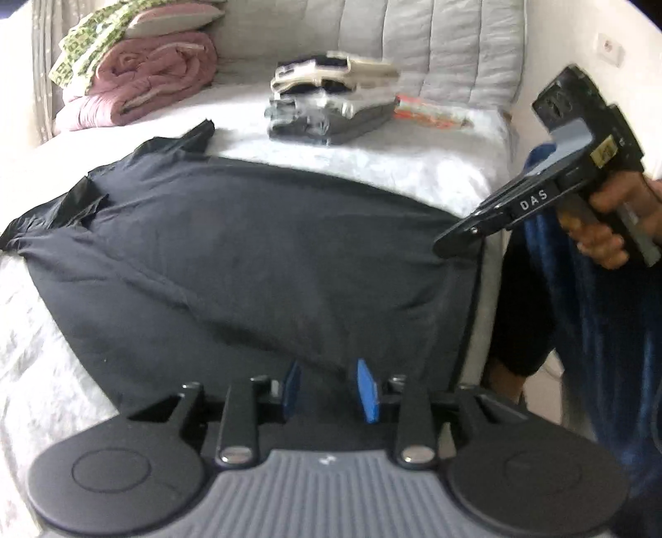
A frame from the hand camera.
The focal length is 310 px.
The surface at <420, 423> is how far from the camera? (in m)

0.072 metres

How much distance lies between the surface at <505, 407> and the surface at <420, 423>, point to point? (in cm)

2.9 centimetres

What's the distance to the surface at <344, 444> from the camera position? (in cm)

15.1 centimetres

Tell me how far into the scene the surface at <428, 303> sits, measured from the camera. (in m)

0.224 metres

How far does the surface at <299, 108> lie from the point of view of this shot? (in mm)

435 millimetres

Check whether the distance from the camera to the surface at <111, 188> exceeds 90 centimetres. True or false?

false

